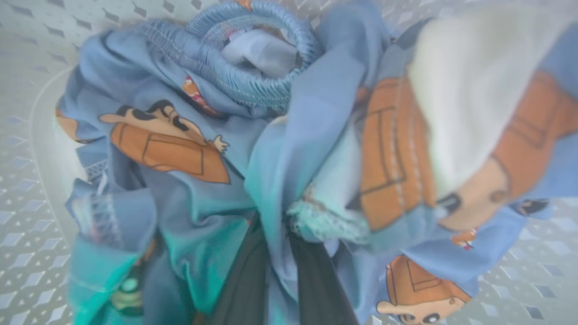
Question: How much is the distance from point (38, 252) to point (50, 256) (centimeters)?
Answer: Looks like 0.6cm.

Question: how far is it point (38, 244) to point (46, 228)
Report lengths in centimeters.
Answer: Looks like 0.7cm.

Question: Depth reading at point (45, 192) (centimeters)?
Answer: 9.3cm, roughly.

